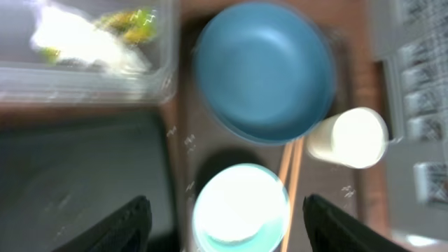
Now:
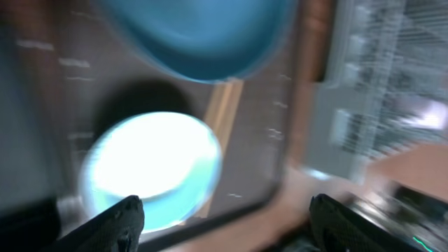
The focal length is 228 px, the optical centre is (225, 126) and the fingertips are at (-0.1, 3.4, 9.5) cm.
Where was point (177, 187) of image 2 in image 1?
[256, 235]
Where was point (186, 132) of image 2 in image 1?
[262, 185]
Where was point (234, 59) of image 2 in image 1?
[295, 125]
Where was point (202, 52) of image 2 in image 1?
[272, 124]
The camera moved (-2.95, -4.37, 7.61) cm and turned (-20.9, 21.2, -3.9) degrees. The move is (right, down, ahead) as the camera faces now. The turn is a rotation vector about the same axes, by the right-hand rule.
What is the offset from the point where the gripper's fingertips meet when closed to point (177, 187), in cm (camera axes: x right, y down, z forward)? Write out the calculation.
Match in image 1: (256, 235)
Lens distortion: small
Corrected for the turn = (256, 235) rotated by (20.9, -21.2, 3.9) degrees = (166, 144)
Parallax in y = 144 − 187 = -43 px
Pixels from centre = 144 − 126 = 18 px
Depth = (focal length × move down − pixels from centre × move ahead) / parallax = (228 × (-4.37) − 18 × 7.61) / (-43) = (-996.36 − 136.98) / (-43) = -1133.34 / (-43) = 26.4 cm
Right of the camera = (x − centre x) × depth / focal length = (177 − 225) × 26.4 / 228 = -5.6 cm
Down from the camera = (y − centre y) × depth / focal length = (187 − 126) × 26.4 / 228 = 7.1 cm
Offset = (right, down, depth) − fingertips = (-5.6, 7.1, 26.4) − (-0.1, 3.4, 9.5) = (-5.5, 3.7, 16.9) cm
Would the fingertips close on that exact spot? no
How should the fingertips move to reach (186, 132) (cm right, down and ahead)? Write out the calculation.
Match in image 1: (262, 185)
Lens distortion: small
Corrected for the turn = (262, 185) rotated by (20.9, -21.2, 3.9) degrees = (175, 99)
Parallax in y = 99 − 132 = -33 px
Pixels from centre = 99 − 126 = -27 px
Depth = (focal length × move down − pixels from centre × move ahead) / parallax = (228 × (-4.37) − (-27) × 7.61) / (-33) = (-996.36 − (-205.47)) / (-33) = -790.89 / (-33) = 24.0 cm
Right of the camera = (x − centre x) × depth / focal length = (186 − 225) × 24.0 / 228 = -4.1 cm
Down from the camera = (y − centre y) × depth / focal length = (132 − 126) × 24.0 / 228 = 0.6 cm
Offset = (right, down, depth) − fingertips = (-4.1, 0.6, 24.0) − (-0.1, 3.4, 9.5) = (-4.0, -2.8, 14.5) cm
Would the fingertips close on that exact spot? no
